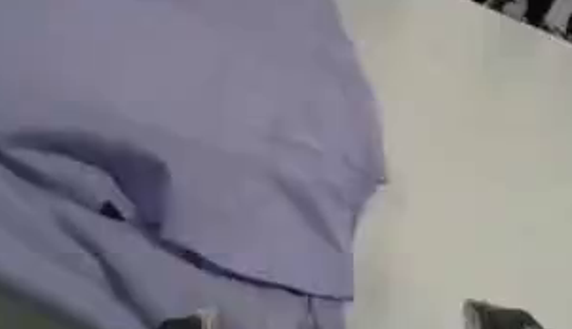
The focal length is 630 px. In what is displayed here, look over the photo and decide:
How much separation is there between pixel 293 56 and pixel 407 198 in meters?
0.153

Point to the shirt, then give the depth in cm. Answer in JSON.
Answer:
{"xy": [56, 75], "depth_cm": 37.0}

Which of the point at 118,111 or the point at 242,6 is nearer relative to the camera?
the point at 118,111

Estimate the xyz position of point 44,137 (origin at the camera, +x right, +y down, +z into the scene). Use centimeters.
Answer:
(-12.0, -1.3, 32.6)

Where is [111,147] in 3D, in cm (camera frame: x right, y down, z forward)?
(-8.9, -0.8, 33.0)

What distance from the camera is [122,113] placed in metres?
0.358

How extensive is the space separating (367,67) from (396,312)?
0.812ft

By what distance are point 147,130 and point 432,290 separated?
6.86 inches

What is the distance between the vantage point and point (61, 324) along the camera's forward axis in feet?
0.839

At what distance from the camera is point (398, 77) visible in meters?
0.497

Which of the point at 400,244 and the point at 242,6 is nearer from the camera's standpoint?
the point at 400,244

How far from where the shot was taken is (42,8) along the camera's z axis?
425mm

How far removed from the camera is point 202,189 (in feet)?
1.061

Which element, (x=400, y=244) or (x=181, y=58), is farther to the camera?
(x=181, y=58)

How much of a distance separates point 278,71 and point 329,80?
1.49 inches

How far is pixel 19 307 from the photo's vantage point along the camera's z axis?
0.848 ft

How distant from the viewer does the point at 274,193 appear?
0.336m

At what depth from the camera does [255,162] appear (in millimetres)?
352
